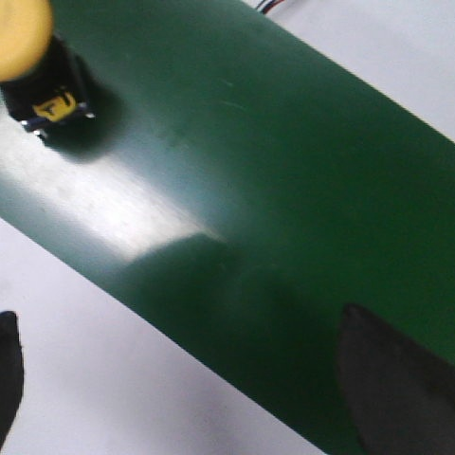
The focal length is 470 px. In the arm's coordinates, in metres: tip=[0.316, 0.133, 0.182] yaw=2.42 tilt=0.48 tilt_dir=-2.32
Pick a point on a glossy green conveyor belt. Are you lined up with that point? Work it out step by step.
Glossy green conveyor belt: at (245, 191)
Spot straight below the gripper: (186, 313)
Error right in the image ≈ 0.029 m
Error up in the image ≈ 0.055 m
Image right, in the arm's axes = (cos(yaw), sin(yaw)) = (cos(2.42), sin(2.42)) = (-0.751, 0.661)
Image up, in the arm's axes = (-sin(yaw), cos(yaw)) = (-0.661, -0.751)
Move = error right × image right + error up × image up = 0.029 × (-0.751, 0.661) + 0.055 × (-0.661, -0.751) = (-0.058, -0.022) m
Target = tip + move = (0.316, 0.133) + (-0.058, -0.022) = (0.258, 0.111) m
Length of the move = √((-0.058)² + (-0.022)²) = 0.062 m
Lined up (within 0.02 m)? 0.062 ≥ 0.02, so no
